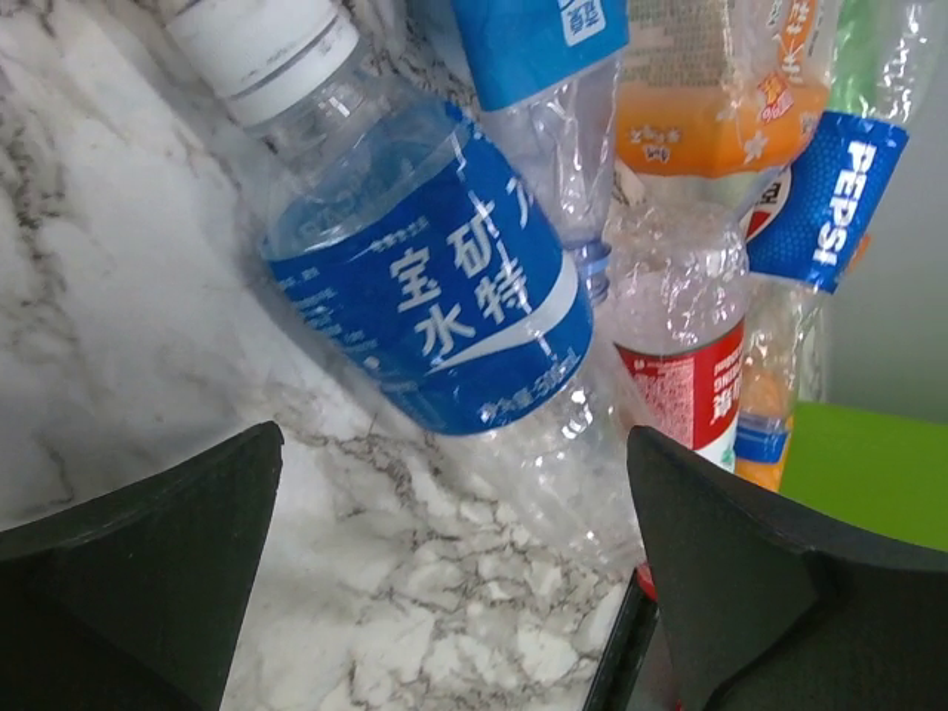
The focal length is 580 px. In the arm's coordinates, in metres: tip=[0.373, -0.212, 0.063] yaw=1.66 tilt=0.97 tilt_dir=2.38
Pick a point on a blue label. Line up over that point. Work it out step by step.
Blue label: at (525, 45)
Spot straight below the gripper: (343, 393)
Error right in the picture ≈ 0.031 m
Error up in the picture ≈ 0.095 m
Picture right, in the arm's axes = (cos(yaw), sin(yaw)) = (cos(1.66), sin(1.66)) = (-0.089, 0.996)
Picture up, in the arm's axes = (-sin(yaw), cos(yaw)) = (-0.996, -0.089)
Move = error right * picture right + error up * picture up = 0.031 * (-0.089, 0.996) + 0.095 * (-0.996, -0.089) = (-0.097, 0.022) m
Target = tip + move = (0.373, -0.212) + (-0.097, 0.022) = (0.276, -0.190) m
Distance to move = sqrt((-0.097)^2 + 0.022^2) = 0.099 m
Lined up to begin with (within 0.02 m)? 0.099 >= 0.02, so no
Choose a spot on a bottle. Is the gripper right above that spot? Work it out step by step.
Bottle: at (673, 311)
Spot straight below the gripper: (343, 393)
Error right in the picture ≈ 0.112 m
Error up in the picture ≈ 0.015 m
Picture right, in the arm's axes = (cos(yaw), sin(yaw)) = (cos(1.66), sin(1.66)) = (-0.089, 0.996)
Picture up, in the arm's axes = (-sin(yaw), cos(yaw)) = (-0.996, -0.089)
Move = error right * picture right + error up * picture up = 0.112 * (-0.089, 0.996) + 0.015 * (-0.996, -0.089) = (-0.025, 0.110) m
Target = tip + move = (0.373, -0.212) + (-0.025, 0.110) = (0.348, -0.102) m
Distance to move = sqrt((-0.025)^2 + 0.110^2) = 0.113 m
Lined up (within 0.02 m)? 0.113 >= 0.02, so no
